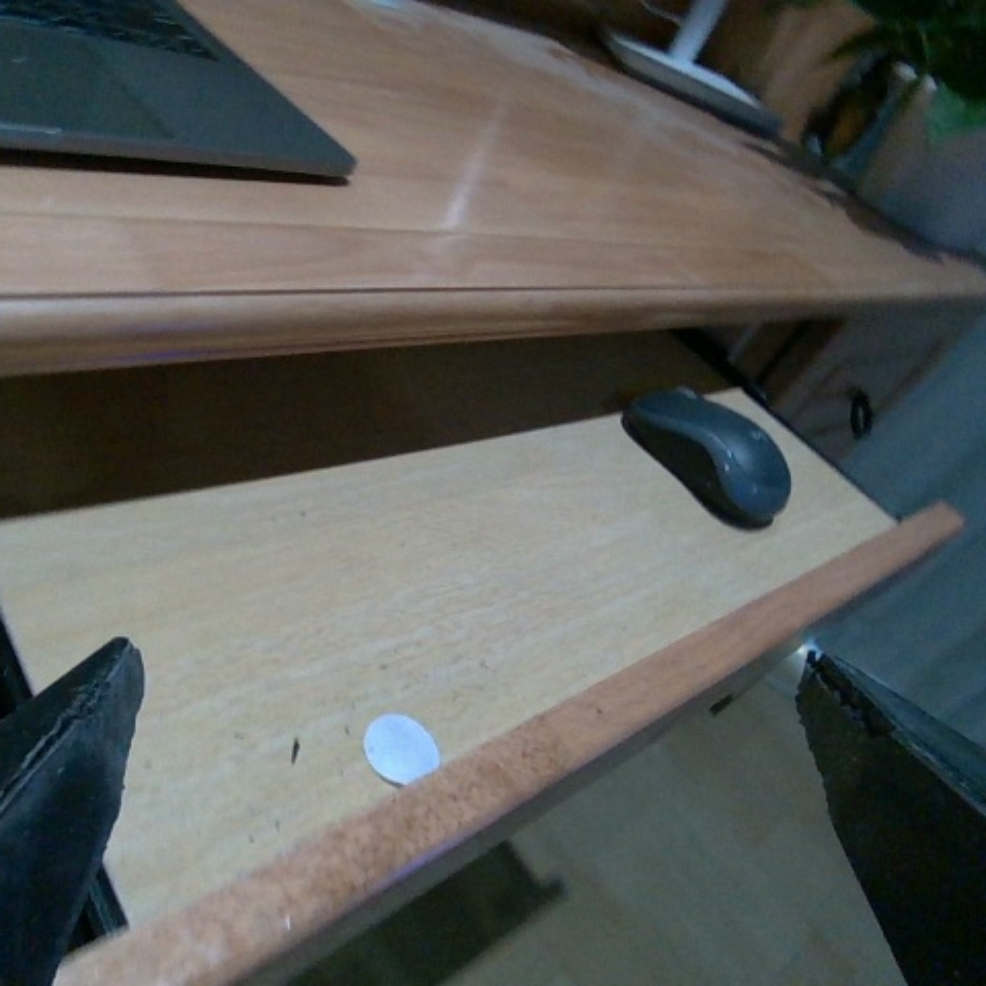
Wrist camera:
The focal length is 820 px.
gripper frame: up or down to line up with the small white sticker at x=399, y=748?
down
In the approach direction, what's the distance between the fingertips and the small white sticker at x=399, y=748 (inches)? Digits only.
3.9
